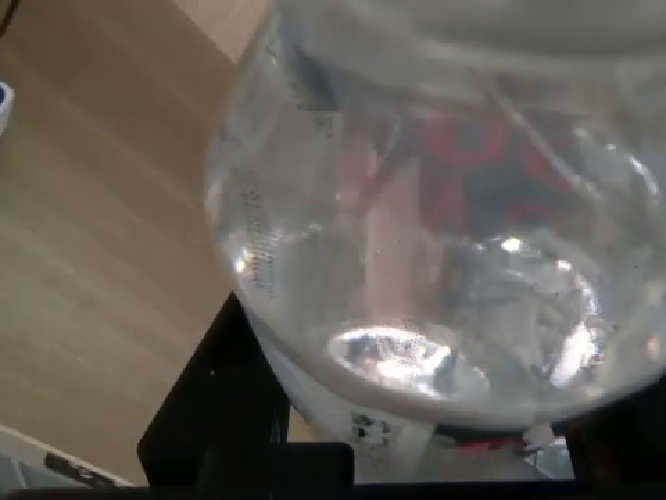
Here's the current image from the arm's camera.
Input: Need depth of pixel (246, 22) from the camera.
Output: about 57.2 centimeters
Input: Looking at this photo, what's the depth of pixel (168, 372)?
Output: about 48.9 centimeters
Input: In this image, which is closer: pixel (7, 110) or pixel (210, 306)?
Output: pixel (7, 110)
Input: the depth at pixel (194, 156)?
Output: about 58.7 centimeters
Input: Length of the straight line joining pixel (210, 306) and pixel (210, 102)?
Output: about 28.4 centimeters
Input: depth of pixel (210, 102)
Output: about 63.0 centimeters
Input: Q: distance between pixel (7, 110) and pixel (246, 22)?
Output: about 29.3 centimeters
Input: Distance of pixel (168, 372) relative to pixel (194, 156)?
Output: about 26.8 centimeters
